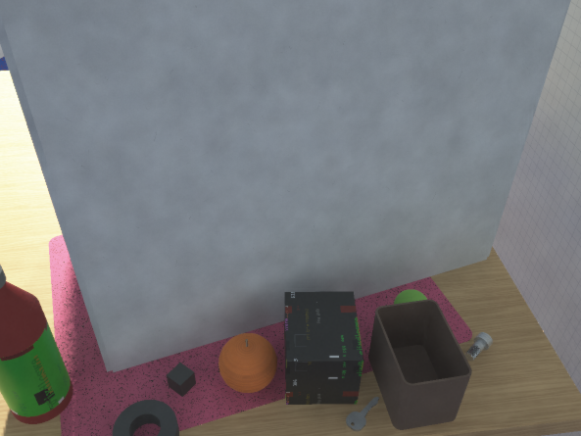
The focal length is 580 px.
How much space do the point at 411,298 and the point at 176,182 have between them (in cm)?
32.5

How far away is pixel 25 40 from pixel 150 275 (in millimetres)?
265

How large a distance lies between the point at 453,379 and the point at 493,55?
1.059 ft

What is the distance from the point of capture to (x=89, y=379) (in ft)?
2.141

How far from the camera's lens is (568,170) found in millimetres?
892

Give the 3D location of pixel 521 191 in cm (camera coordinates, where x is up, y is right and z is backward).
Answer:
(4.7, 40.8, -103.5)

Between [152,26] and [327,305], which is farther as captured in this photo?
[327,305]

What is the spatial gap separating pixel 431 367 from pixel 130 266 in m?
0.356

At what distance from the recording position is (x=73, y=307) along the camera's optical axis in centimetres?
73.3

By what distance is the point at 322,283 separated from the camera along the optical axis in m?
0.705

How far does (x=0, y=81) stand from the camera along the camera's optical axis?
1198mm

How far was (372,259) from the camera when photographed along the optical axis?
713mm

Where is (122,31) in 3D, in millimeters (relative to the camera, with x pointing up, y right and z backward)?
(139, -125, -429)

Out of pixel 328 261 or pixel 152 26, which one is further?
pixel 328 261

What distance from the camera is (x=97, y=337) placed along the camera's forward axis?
2.037ft

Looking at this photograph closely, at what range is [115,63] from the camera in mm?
442

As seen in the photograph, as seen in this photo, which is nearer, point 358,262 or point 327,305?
point 327,305

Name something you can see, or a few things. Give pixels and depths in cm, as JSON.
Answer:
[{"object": "bin", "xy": [418, 362], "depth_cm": 67.4}, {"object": "cube", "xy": [181, 379], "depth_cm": 62.9}, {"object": "key", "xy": [360, 416], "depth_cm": 62.0}]
